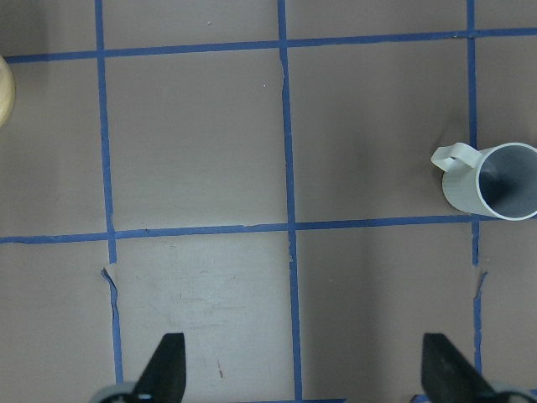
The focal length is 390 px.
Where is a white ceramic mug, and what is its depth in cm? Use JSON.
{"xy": [491, 182], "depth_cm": 50.7}
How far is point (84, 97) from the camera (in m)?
0.505
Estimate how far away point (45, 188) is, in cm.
51.6
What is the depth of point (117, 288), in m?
0.525
